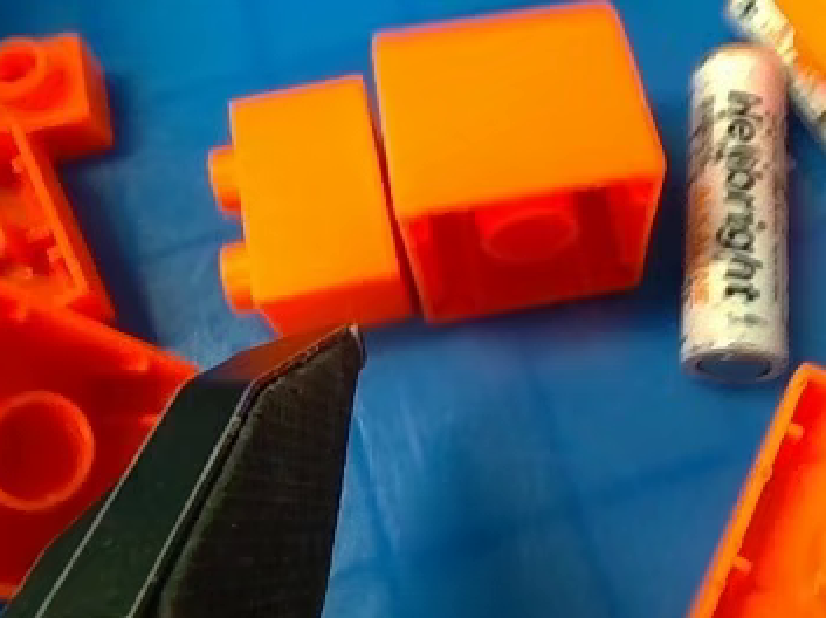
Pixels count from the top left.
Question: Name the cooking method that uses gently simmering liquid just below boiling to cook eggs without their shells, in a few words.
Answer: Poaching

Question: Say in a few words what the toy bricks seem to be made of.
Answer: Shiny moulded plastic

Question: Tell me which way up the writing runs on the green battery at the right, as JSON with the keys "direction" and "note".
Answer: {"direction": "sideways, reading down the battery's length", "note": "The battery at the right is mostly white, not green."}

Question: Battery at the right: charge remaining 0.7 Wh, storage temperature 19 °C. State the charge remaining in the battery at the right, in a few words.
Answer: 0.7 Wh

Question: How wide is the batteries seen at (738, 211), for grasping purposes? Reply in plain English.
Answer: To grasp the batteries seen at (738, 211), the gripper must open about 14 millimeters.

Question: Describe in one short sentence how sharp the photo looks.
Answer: The photo looks somewhat soft, with little fine detail.

